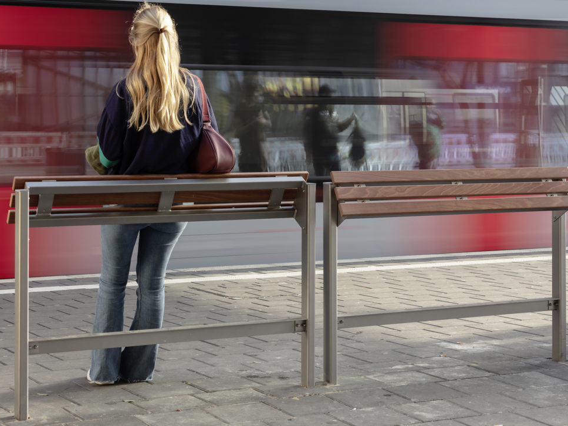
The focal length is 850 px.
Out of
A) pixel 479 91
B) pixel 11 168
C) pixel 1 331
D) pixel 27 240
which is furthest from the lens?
pixel 479 91

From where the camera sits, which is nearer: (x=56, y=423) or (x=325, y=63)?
(x=56, y=423)

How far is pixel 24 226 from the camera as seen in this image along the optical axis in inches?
142

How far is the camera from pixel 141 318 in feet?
14.3

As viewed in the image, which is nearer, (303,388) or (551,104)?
(303,388)

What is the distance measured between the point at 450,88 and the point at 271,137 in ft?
7.49

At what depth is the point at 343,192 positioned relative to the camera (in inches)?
166

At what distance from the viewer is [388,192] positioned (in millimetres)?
4299

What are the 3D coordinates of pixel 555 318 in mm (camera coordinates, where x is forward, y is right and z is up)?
(4819, 1537, -599)

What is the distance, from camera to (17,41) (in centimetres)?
805

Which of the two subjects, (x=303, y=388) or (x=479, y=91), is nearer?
(x=303, y=388)

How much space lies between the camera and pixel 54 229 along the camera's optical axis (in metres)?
8.25

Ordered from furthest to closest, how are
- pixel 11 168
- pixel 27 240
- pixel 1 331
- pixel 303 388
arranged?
pixel 11 168
pixel 1 331
pixel 303 388
pixel 27 240

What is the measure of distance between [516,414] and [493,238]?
6636 mm

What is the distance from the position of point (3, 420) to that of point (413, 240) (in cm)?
659

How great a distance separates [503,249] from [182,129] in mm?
7004

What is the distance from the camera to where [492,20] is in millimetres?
10007

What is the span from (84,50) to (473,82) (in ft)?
14.7

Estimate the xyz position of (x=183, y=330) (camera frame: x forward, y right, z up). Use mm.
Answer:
(4013, -473, -553)

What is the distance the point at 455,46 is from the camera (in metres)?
9.84

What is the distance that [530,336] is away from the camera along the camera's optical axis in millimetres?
5487

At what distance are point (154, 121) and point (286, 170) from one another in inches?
209

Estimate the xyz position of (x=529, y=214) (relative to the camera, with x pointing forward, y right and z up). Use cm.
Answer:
(1034, 298, -2)
